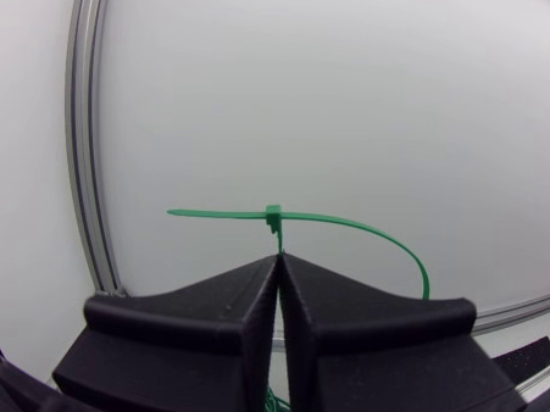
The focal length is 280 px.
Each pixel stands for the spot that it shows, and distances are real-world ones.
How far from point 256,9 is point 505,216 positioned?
1.818 ft

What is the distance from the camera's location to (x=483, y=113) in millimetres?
329

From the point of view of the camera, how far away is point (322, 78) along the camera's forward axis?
333 millimetres

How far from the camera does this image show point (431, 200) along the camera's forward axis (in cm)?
38.8

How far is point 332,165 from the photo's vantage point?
37.7 cm

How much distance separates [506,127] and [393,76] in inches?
9.28

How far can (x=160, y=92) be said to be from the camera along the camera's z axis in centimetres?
34.8

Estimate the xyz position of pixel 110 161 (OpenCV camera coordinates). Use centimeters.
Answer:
(-26.8, -6.8, 38.9)

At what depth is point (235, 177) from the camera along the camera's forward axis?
391 mm

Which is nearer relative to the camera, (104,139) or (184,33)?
(184,33)

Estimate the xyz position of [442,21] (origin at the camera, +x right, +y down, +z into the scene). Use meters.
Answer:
(0.246, -0.265, 0.282)

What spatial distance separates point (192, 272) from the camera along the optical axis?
1.492 ft

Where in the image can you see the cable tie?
(354,222)

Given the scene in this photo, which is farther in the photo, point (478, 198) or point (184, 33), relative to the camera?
point (478, 198)

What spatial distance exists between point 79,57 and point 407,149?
0.500 metres

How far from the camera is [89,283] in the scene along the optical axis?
41.6 centimetres

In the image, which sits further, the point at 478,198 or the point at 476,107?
the point at 478,198

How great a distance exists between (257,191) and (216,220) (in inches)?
3.16
